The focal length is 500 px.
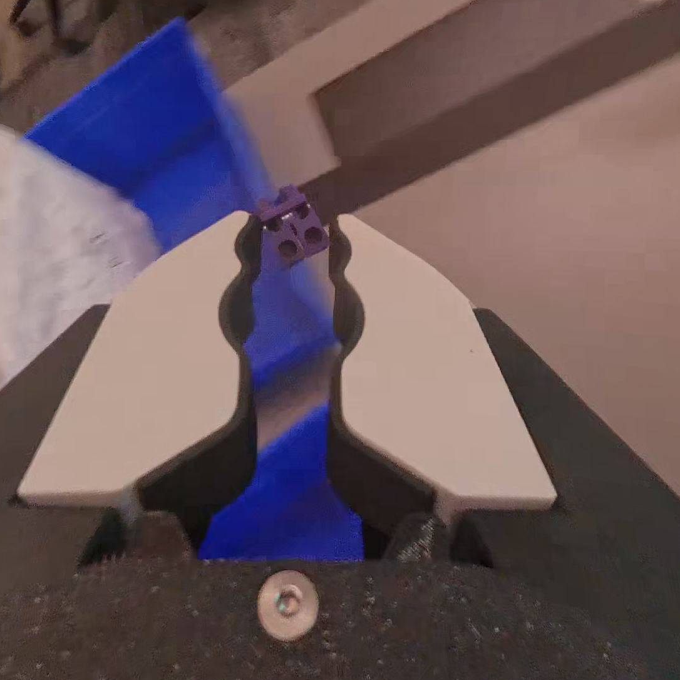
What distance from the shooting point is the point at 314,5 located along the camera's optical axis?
1.352 m

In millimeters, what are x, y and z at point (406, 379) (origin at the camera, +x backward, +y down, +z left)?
(-83, 5, -10)

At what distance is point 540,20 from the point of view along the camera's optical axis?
37.6cm

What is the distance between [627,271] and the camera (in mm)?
333

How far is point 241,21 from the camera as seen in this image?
1443 mm

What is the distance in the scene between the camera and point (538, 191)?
14.10 inches

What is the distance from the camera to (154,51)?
0.389 m

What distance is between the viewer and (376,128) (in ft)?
1.347

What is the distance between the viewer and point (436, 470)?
0.071 m

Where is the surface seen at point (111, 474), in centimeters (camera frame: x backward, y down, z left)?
(-6.6, 1.6, 3.0)

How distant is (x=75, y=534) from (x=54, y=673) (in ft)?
0.050

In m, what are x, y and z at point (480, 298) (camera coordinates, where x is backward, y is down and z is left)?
(-0.361, -0.034, -0.095)

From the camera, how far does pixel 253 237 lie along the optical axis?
0.384ft

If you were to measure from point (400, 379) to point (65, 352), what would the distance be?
5.4 centimetres
